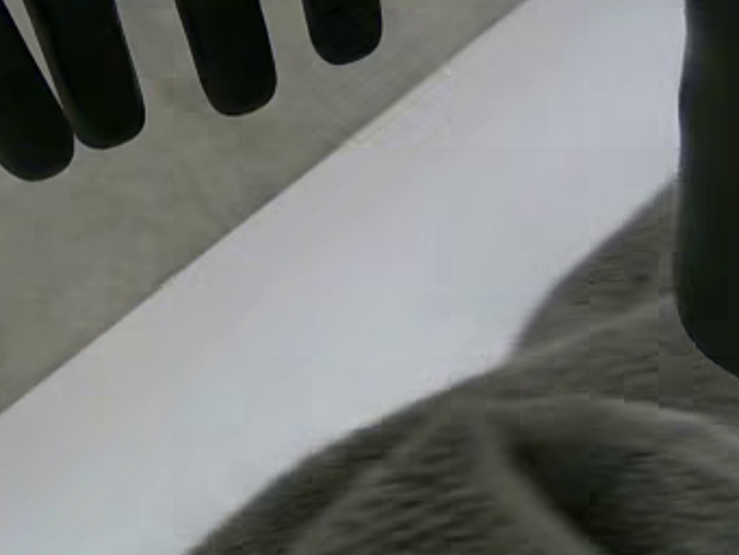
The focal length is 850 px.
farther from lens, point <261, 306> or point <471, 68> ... Point <471, 68>
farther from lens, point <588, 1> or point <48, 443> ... Point <588, 1>
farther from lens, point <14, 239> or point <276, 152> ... Point <276, 152>
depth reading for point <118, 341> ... 23.2 inches
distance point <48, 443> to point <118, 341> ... 4.1 inches
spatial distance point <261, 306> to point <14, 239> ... 8.4 inches
